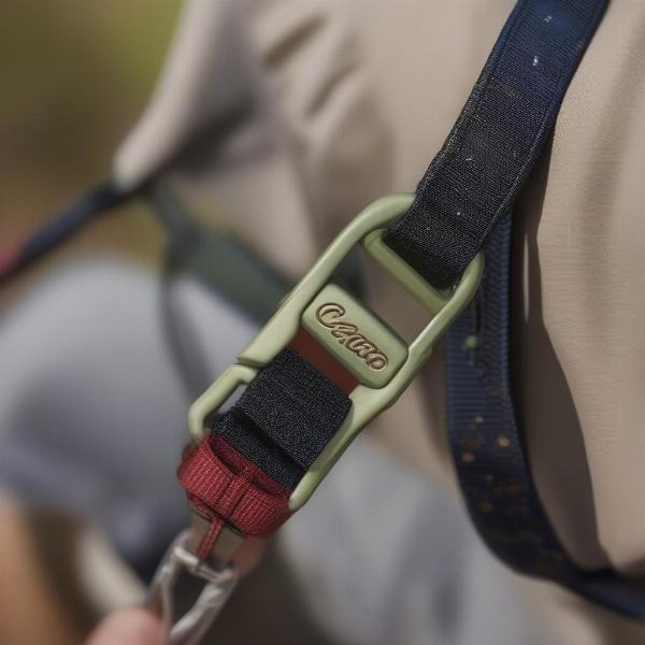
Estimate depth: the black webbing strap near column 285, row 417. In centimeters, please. 25.4 centimeters.
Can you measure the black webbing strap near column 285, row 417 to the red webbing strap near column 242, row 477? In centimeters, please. 1.5 centimeters.
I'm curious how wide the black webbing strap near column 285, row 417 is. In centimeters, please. 2.0 centimeters.
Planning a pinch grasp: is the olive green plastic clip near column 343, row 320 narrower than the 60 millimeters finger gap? Yes.
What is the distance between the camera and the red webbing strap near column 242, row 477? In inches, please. 9.9 inches.
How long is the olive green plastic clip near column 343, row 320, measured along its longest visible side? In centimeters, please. 6.8 centimeters.
